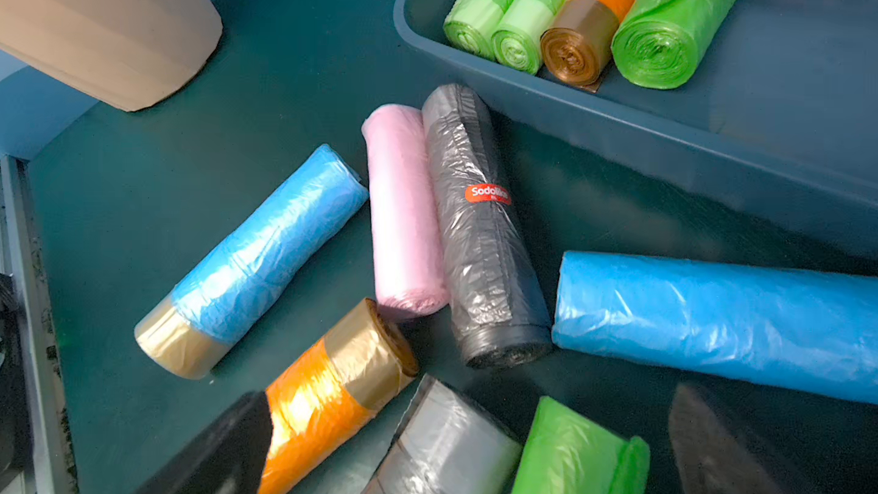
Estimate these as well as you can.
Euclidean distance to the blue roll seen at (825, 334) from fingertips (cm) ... 14
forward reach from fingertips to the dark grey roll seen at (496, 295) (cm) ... 9
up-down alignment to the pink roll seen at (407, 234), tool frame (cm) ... down 4
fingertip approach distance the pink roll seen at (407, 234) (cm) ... 14
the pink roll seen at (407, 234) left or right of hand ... left
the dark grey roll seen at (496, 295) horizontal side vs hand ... right
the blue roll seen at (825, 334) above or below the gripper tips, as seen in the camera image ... above
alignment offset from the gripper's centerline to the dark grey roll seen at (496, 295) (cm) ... right 1; down 4
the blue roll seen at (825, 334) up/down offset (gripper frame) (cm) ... down 2
